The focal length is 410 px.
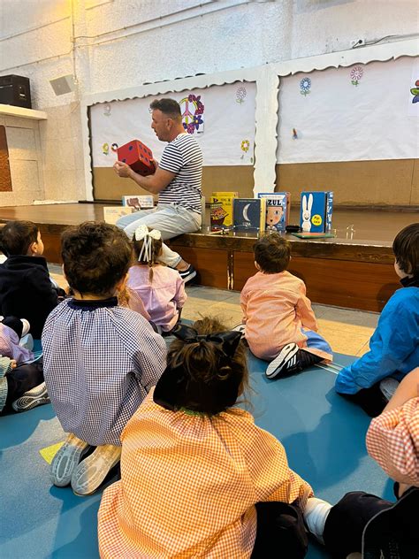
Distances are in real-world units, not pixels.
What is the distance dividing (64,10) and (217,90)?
3344 mm

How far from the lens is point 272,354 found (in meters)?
1.79

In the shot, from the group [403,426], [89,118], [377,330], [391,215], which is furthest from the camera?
[89,118]

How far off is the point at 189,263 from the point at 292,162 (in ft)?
9.21

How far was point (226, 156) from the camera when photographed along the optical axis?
5.79 metres

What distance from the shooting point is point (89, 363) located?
102 cm

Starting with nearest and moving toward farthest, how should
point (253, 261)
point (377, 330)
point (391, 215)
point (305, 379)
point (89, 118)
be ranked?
1. point (377, 330)
2. point (305, 379)
3. point (253, 261)
4. point (391, 215)
5. point (89, 118)

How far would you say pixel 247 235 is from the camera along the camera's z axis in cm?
288

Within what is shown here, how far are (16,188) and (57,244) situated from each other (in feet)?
14.8

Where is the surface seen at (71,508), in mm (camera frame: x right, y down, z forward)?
(-347, 574, 1031)

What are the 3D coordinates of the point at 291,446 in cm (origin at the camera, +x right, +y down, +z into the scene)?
(25, 50, 125)

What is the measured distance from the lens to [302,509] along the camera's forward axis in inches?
36.2

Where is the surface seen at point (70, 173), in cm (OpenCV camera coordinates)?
(-256, -194, 756)

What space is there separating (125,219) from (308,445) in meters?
2.44

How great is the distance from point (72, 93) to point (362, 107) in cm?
495

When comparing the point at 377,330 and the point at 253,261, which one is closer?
the point at 377,330

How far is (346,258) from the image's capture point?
8.00ft

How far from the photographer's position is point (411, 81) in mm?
4430

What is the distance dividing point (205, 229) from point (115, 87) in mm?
4546

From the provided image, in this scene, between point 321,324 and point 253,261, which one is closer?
point 321,324

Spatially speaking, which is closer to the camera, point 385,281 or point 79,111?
point 385,281

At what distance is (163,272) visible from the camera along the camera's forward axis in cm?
213

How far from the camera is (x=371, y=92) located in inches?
183
